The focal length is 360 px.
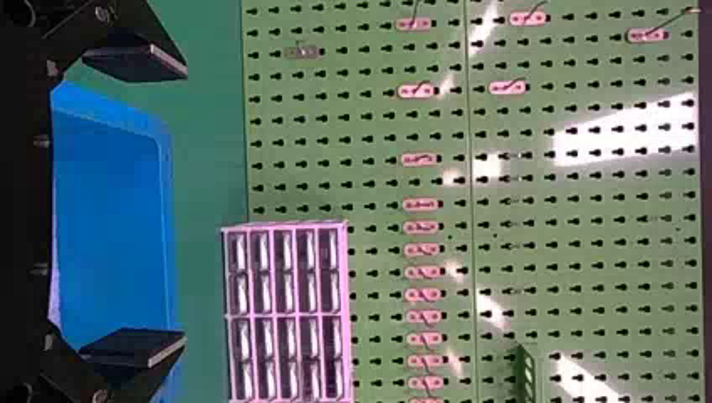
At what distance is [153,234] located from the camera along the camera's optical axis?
0.30 meters

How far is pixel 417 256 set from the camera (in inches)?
31.66

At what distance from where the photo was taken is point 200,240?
0.66 m

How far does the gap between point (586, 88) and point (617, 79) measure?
0.07 metres

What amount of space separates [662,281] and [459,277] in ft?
1.45

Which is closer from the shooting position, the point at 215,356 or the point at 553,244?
the point at 215,356

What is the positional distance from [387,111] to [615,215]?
0.55 m

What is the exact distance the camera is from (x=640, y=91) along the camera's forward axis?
78.2cm

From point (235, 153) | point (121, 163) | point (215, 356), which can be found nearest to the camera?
point (121, 163)

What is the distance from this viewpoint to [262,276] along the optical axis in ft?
2.16

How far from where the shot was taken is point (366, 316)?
81.0 cm

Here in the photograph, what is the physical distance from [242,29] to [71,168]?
0.62 m

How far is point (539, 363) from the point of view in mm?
738

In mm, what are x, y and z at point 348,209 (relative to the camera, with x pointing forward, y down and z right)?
(838, 12, -15)

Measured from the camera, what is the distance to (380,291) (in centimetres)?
80.8

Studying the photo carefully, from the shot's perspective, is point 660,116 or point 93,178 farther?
point 660,116

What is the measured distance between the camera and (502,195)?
2.612ft

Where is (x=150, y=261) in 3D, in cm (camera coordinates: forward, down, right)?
(30.0, 4.8, -17.1)

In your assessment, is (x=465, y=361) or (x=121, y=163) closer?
(x=121, y=163)

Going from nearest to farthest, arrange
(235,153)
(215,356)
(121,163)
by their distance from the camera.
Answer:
(121,163) → (215,356) → (235,153)

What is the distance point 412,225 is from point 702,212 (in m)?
0.80

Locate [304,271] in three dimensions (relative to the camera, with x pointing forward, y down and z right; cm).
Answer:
(66.2, 12.3, -9.2)

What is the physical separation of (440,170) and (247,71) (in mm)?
484
